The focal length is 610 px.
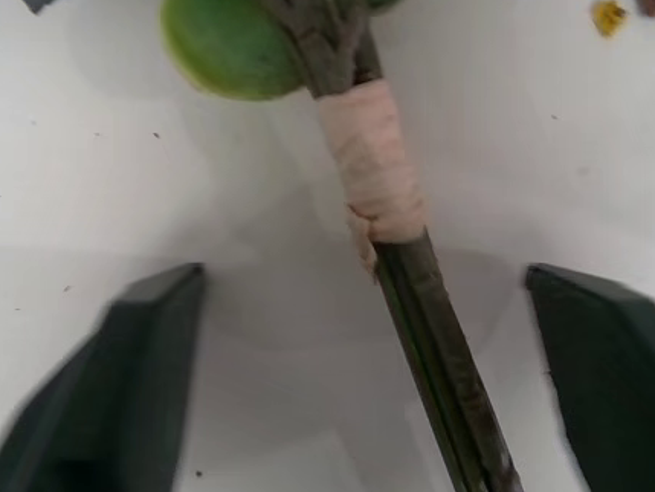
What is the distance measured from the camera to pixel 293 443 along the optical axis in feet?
0.348

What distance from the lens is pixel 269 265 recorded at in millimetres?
107

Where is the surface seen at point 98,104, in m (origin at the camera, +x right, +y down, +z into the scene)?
(-0.041, -0.025, 0.105)

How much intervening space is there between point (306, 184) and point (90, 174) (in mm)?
38

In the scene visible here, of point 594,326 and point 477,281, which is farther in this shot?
point 477,281

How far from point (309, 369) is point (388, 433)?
0.018 meters

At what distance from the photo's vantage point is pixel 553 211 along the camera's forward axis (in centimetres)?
11.3

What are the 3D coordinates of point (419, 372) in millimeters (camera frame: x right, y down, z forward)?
(14, 19, 93)

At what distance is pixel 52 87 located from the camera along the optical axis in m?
0.104

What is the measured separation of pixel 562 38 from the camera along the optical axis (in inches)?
4.56

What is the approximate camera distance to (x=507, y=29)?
0.114m

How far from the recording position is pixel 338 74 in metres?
0.088

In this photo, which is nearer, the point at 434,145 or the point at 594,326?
the point at 594,326

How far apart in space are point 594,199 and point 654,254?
1.6cm

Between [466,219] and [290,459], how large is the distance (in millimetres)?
53

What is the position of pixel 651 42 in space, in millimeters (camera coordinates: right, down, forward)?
(63, -40, 118)

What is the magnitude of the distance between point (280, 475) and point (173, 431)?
0.028m

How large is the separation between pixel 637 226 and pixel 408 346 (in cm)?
5.5

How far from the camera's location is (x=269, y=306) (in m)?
0.107

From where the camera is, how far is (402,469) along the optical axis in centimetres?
10.9
